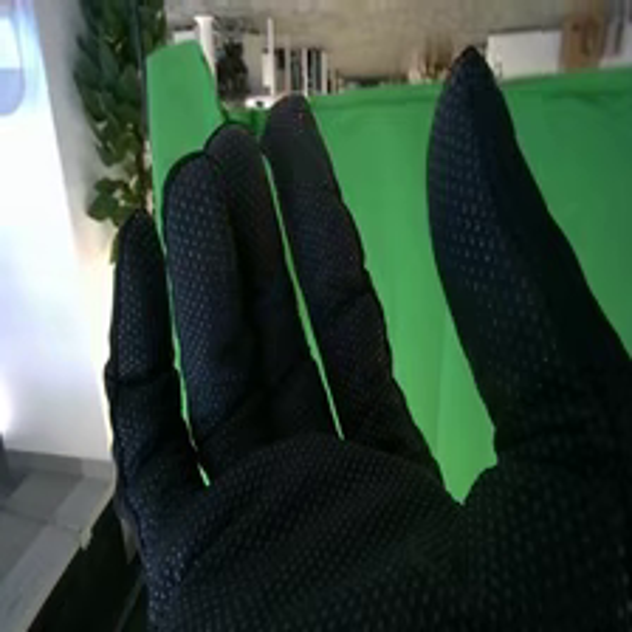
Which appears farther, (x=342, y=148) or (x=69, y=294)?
(x=69, y=294)

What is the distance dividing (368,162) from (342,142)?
77 millimetres

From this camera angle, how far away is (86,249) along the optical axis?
8.533 feet

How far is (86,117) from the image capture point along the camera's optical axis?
256.8 cm

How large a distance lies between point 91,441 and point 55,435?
14.21 inches

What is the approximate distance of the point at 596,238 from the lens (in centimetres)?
79.6

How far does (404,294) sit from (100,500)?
3.348m

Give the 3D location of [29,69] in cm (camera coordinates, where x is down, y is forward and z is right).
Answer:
(-99.5, 229.2, -209.0)

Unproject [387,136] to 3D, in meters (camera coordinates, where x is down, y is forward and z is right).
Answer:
(-0.270, 0.862, 0.187)

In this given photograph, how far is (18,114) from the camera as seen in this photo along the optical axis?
7.713 ft

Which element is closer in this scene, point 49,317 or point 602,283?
point 602,283

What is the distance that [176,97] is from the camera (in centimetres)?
83.1

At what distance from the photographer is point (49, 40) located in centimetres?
232.8

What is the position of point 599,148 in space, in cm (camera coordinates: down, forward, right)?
(-22.7, 77.0, 68.4)

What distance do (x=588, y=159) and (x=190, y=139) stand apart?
3.314 feet

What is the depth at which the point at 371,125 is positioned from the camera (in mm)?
861

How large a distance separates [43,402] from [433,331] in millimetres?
3437

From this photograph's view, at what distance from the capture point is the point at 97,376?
9.050ft

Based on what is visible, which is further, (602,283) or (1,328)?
(1,328)

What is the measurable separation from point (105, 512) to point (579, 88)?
3813 millimetres

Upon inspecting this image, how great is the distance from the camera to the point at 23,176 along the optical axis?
243.0cm
